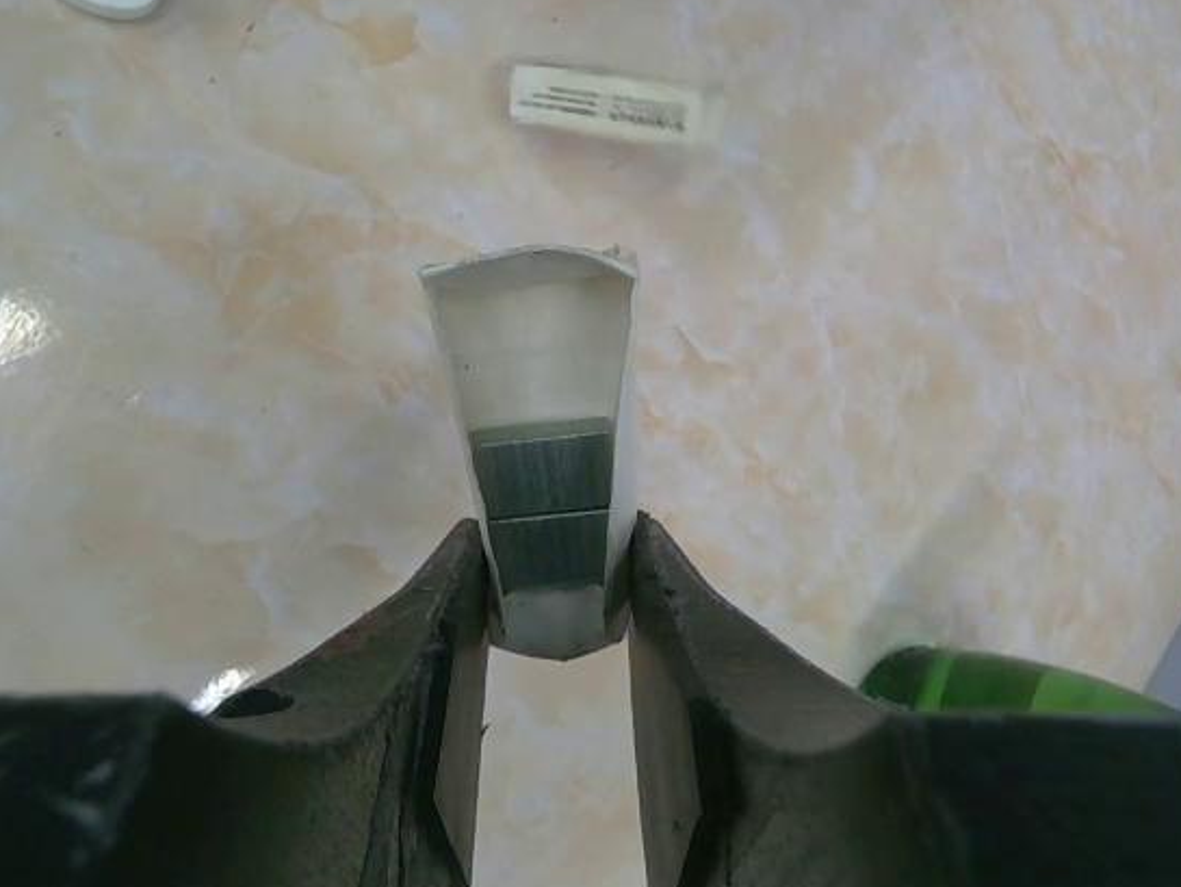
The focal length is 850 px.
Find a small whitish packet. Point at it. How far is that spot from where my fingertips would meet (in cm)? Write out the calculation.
Where the fingertips would meet: at (563, 539), depth ≈ 14.9 cm
Small whitish packet: at (616, 107), depth ≈ 27.5 cm
Ahead = object depth − fingertip depth = 27.5 − 14.9 = 12.6 cm
Right of the fingertips ≈ 1.4 cm
Down from the fingertips ≈ -12.3 cm
Straight-line distance = √(ahead² + right² + down²) = √(12.6² + 1.4² + (-12.3)²) = 17.7 cm
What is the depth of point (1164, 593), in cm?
42.7
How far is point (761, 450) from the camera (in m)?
0.301
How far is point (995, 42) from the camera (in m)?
0.371
